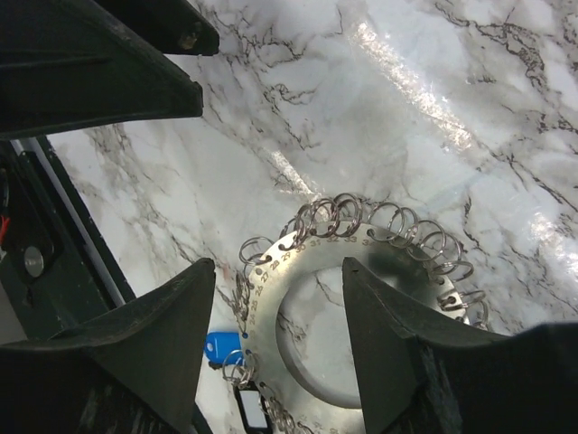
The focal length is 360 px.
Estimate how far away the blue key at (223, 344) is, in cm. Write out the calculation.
True span ≈ 2.2 cm
Edge pixels: (223, 332), (223, 363)
Span in pixels = 363 - 332 = 31 px
Depth = focal length × true span / span in pixels = 360 × 2.2 / 31 = 25.5 cm
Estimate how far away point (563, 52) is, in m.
0.161
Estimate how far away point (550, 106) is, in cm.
16.5
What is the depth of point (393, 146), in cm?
19.7
